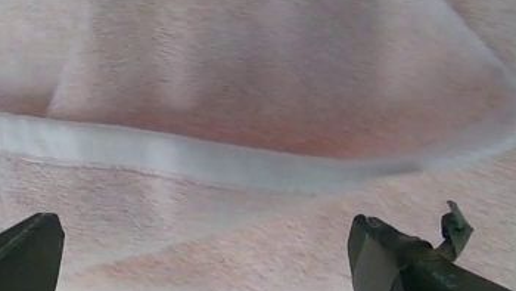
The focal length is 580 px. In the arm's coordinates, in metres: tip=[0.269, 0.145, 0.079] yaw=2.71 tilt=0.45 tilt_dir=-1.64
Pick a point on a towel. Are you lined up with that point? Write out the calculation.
Towel: pixel (261, 31)
Going straight down, the gripper lands at: (238, 124)
Gap right in the image ≈ 0.007 m
Gap up in the image ≈ 0.034 m
Image right, in the arm's axes = (cos(yaw), sin(yaw)) = (cos(2.71), sin(2.71)) = (-0.908, 0.418)
Image up, in the arm's axes = (-sin(yaw), cos(yaw)) = (-0.418, -0.908)
Move = gap right × image right + gap up × image up = 0.007 × (-0.908, 0.418) + 0.034 × (-0.418, -0.908) = (-0.021, -0.028) m
New position = tip + move = (0.269, 0.145) + (-0.021, -0.028) = (0.248, 0.117) m
Length of the move = √((-0.021)² + (-0.028)²) = 0.035 m
Lined up (within 0.02 m)? 0.035 ≥ 0.02, so no
